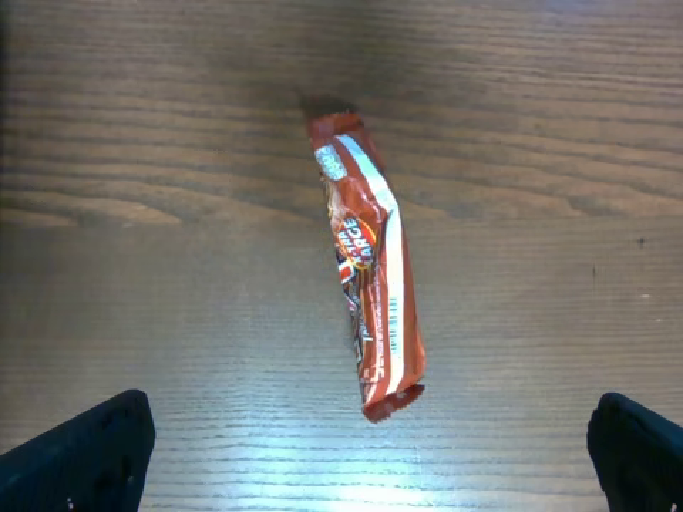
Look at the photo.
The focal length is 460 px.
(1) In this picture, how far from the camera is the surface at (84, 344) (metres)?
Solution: About 0.275 m.
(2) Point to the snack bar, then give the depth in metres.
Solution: (372, 270), 0.254 m
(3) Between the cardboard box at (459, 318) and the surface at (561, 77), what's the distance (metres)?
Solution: Not found.
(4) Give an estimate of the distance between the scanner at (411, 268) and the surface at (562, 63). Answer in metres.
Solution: Not found.
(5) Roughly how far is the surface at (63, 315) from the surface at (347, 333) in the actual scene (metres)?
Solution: About 0.165 m.
